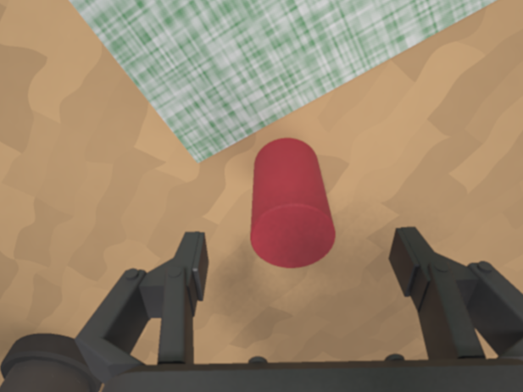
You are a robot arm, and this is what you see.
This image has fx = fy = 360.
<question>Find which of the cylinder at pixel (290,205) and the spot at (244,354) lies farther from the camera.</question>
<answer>The spot at (244,354) is further away.</answer>
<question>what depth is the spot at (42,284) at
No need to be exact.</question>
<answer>29 cm, roughly.</answer>
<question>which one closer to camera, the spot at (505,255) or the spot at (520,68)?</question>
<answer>the spot at (520,68)</answer>
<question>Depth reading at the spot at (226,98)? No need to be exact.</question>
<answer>Maybe 20 cm.</answer>
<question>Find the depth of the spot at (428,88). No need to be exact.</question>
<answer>20 cm or so.</answer>
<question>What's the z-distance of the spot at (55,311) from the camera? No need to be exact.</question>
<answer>Somewhere near 31 cm.</answer>
